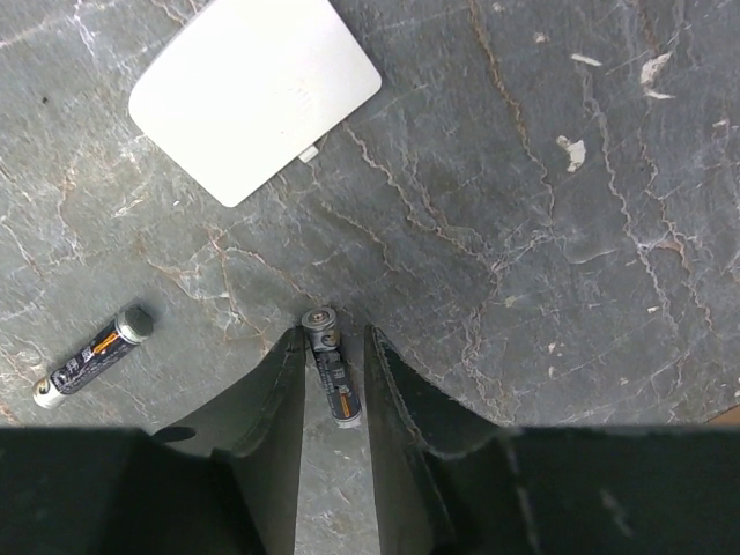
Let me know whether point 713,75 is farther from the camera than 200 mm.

No

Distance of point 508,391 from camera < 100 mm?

No

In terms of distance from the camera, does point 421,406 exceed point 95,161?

No

